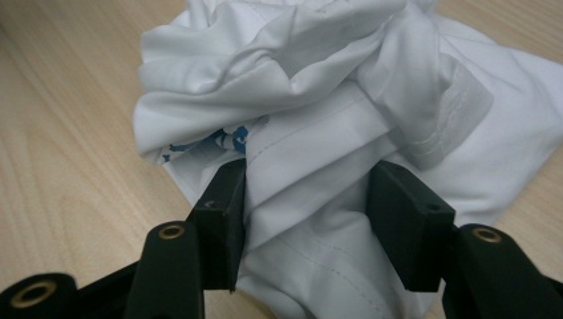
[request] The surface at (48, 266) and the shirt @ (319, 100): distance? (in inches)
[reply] 4.6 in
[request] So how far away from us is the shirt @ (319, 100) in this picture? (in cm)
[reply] 7.6 cm
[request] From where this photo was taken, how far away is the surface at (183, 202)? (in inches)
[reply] 4.4 in
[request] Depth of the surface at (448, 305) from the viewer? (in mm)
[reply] 64 mm
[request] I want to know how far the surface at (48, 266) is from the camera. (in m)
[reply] 0.108 m
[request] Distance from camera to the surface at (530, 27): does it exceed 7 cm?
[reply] Yes
